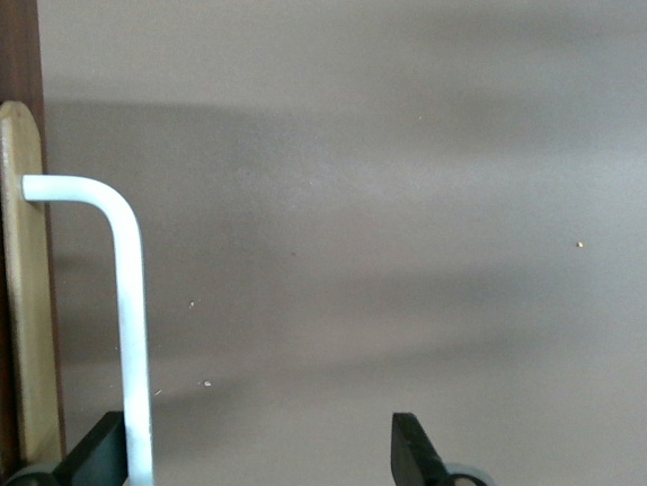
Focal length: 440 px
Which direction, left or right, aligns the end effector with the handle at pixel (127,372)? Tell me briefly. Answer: I'd say left.
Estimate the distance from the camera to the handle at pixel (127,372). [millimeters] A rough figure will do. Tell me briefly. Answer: Around 130 mm.
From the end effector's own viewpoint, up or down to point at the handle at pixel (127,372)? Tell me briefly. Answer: Shift up.
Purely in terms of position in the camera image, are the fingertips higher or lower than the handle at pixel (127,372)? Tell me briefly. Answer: The fingertips are lower in the camera image.
